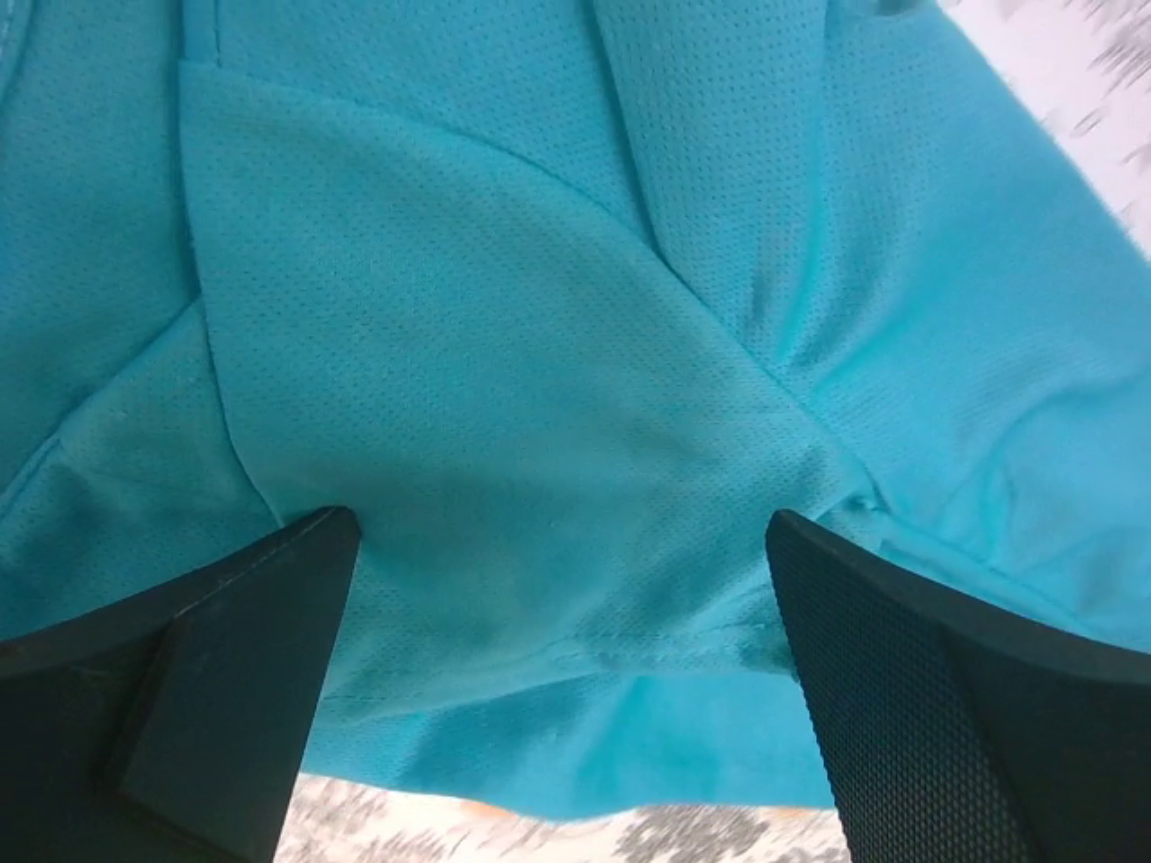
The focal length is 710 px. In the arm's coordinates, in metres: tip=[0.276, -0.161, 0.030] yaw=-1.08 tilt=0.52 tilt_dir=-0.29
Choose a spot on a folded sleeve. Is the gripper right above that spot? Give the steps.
Folded sleeve: pixel (540, 450)
Where the gripper would land: (533, 490)
Error right in the image: about 0.002 m
Error up in the image: about 0.009 m
Image right, in the arm's axes = (cos(yaw), sin(yaw)) = (cos(-1.08), sin(-1.08)) = (0.471, -0.882)
Image up, in the arm's axes = (-sin(yaw), cos(yaw)) = (0.882, 0.471)
Move = error right * image right + error up * image up = 0.002 * (0.471, -0.882) + 0.009 * (0.882, 0.471) = (0.009, 0.002) m
Goal = tip + move = (0.276, -0.161) + (0.009, 0.002) = (0.285, -0.159) m
Length of the move = sqrt(0.009^2 + 0.002^2) = 0.009 m
Lined up (within 0.02 m)? 0.009 < 0.02, so yes
